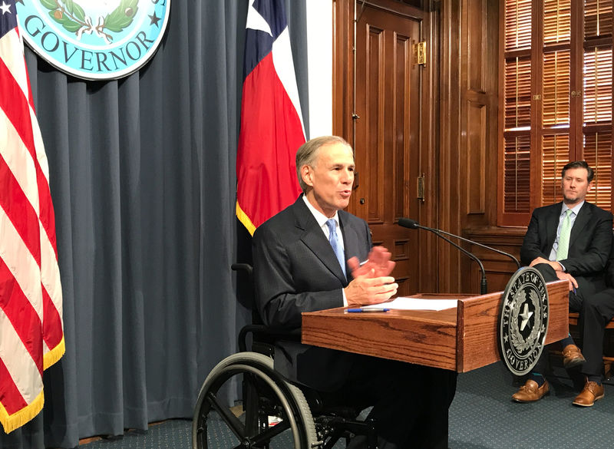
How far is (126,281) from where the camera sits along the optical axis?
10.8 feet

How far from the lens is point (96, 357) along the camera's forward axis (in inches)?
125

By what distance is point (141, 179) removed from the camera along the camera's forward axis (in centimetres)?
335

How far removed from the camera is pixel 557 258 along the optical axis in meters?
4.46

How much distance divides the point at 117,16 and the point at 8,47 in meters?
0.62

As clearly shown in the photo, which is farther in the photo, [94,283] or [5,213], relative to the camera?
[94,283]

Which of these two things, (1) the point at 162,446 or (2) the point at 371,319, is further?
(1) the point at 162,446

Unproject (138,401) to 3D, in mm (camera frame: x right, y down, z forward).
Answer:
(-797, 838, 3270)

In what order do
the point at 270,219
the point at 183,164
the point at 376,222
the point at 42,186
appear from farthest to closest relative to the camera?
the point at 376,222, the point at 183,164, the point at 42,186, the point at 270,219

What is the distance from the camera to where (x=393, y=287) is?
1.94m

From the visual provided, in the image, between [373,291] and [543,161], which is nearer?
[373,291]

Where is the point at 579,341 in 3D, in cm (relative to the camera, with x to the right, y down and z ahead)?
(173, 75, 441)

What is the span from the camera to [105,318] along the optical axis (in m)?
3.19

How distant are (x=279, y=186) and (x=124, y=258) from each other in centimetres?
86

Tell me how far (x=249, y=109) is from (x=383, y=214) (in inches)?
64.5

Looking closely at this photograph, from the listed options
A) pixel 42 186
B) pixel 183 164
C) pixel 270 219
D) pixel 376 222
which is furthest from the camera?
pixel 376 222

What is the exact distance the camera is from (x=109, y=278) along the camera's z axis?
10.4 feet

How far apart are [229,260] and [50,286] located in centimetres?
100

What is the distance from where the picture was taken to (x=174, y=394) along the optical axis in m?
3.48

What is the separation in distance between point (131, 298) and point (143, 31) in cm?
126

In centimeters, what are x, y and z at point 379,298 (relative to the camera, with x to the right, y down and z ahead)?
(20, 21, 195)

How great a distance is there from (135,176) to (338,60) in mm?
1667

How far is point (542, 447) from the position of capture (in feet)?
10.2
